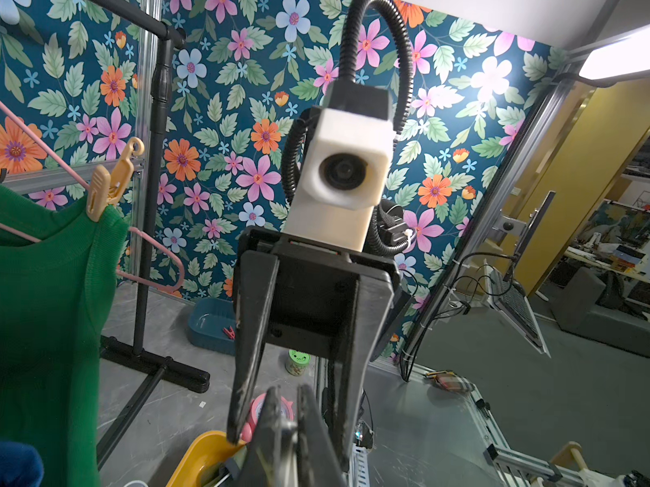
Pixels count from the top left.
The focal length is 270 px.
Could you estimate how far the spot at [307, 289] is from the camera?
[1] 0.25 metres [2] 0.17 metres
2
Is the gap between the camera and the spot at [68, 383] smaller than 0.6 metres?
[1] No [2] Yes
2
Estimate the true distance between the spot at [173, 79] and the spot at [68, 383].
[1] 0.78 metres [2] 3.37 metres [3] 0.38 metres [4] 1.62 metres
1
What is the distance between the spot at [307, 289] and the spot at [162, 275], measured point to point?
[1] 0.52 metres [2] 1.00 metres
2
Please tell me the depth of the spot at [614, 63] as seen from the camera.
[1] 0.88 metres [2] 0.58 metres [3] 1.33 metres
2
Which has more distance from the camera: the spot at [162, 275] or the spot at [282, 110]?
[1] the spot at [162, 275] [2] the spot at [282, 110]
1
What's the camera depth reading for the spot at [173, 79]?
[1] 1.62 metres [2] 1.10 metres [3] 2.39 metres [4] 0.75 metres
4
